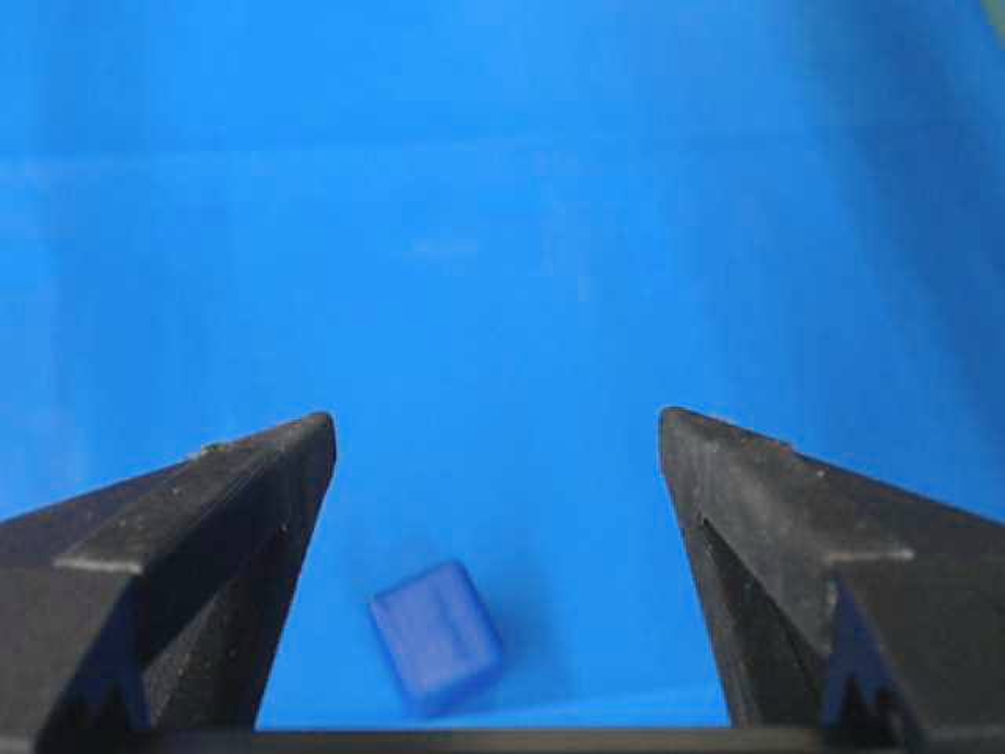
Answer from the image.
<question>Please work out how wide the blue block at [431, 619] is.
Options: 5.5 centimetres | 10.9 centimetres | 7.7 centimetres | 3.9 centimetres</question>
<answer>3.9 centimetres</answer>
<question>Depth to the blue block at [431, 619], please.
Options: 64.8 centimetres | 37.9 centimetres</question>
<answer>37.9 centimetres</answer>
